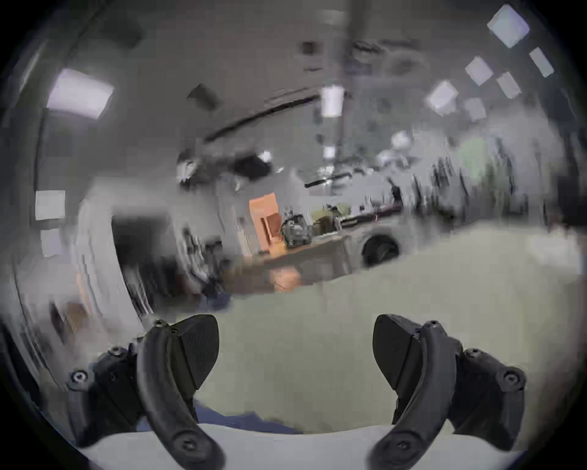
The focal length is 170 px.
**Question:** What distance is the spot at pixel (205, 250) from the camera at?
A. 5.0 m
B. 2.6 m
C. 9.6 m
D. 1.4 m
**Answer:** A

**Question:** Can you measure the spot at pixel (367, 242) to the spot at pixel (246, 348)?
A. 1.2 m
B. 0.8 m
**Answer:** A

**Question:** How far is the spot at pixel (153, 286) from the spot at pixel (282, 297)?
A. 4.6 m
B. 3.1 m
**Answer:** A

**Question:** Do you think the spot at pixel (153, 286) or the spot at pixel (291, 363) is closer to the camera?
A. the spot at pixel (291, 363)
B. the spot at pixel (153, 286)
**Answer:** A

